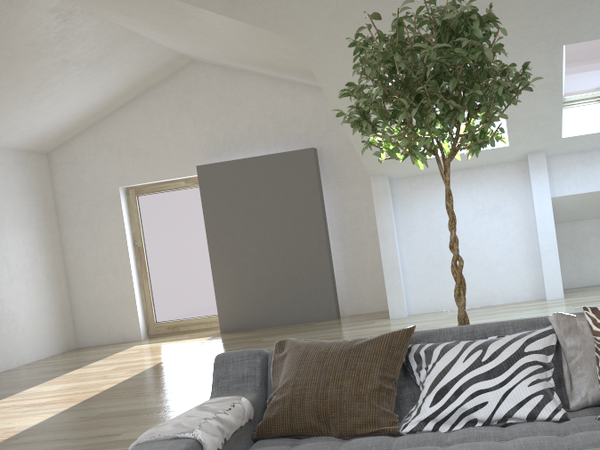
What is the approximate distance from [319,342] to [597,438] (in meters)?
1.07

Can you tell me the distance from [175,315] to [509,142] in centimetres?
538

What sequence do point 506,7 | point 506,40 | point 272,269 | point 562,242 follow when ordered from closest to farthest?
point 506,7, point 506,40, point 562,242, point 272,269

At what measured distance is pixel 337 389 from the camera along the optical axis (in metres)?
2.65

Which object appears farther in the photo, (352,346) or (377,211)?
(377,211)

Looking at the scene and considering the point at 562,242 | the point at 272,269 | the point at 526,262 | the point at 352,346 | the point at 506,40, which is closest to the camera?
the point at 352,346

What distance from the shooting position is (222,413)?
2.58 m

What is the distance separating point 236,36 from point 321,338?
3.22 metres

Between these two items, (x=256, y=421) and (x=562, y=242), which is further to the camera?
(x=562, y=242)

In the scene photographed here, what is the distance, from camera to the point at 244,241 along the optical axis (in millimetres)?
10543

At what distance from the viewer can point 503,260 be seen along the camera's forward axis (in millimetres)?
9127

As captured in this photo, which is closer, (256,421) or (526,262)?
(256,421)

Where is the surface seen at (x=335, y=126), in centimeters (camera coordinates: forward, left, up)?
(1050, -47, 130)

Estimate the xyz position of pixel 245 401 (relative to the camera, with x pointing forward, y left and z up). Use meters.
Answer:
(2.77, 0.19, -0.62)

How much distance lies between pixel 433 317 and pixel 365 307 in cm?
176

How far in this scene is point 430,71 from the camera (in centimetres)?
320

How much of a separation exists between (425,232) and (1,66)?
16.2 feet

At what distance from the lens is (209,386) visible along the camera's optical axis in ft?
21.4

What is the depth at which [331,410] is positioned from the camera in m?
2.63

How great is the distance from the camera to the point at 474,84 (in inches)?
121

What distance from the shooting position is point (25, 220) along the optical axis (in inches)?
429

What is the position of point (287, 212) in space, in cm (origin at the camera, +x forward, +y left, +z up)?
(1037, 16, 16)

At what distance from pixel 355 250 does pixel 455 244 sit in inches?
284
